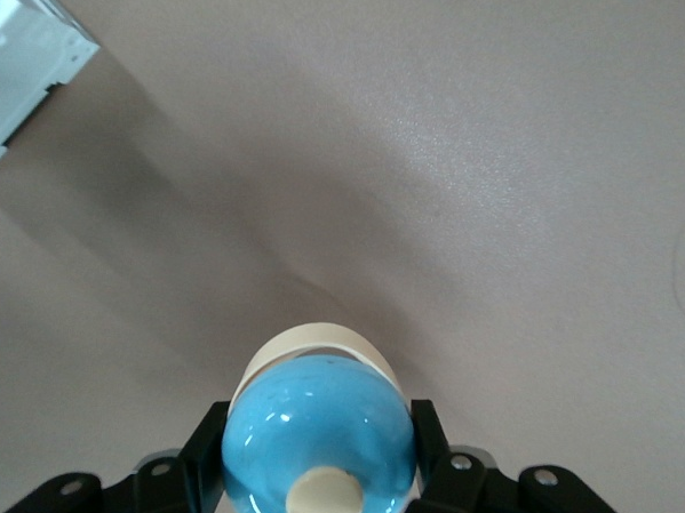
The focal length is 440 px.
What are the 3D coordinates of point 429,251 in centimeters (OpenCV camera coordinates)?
(3.5, -0.2, 17.9)

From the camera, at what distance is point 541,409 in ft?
0.628

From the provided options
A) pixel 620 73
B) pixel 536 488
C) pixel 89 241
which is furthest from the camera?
pixel 89 241

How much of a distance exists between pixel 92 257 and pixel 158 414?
2.94 inches

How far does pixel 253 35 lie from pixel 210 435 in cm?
13.9

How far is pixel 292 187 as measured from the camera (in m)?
0.175

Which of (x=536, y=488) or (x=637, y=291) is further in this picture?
(x=637, y=291)

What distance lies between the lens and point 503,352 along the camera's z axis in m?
0.187

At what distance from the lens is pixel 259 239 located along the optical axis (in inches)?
7.09

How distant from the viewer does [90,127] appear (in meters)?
0.173

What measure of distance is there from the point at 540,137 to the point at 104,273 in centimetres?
18.4

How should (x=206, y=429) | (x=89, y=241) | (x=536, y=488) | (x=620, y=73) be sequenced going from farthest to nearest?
(x=89, y=241)
(x=620, y=73)
(x=206, y=429)
(x=536, y=488)

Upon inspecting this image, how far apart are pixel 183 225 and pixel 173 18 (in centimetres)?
7.7

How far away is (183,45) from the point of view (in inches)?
6.51

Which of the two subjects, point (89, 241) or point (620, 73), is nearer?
point (620, 73)

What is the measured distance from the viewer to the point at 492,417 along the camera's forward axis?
193mm

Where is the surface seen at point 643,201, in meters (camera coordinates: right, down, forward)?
(0.119, -0.022, 0.171)

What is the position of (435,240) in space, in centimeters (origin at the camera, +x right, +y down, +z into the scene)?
(3.7, -0.6, 17.8)

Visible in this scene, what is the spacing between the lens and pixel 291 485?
0.113 metres

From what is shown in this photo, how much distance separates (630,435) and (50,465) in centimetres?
26.5

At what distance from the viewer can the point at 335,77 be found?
6.53 inches

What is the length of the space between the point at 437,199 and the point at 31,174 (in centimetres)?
16.2
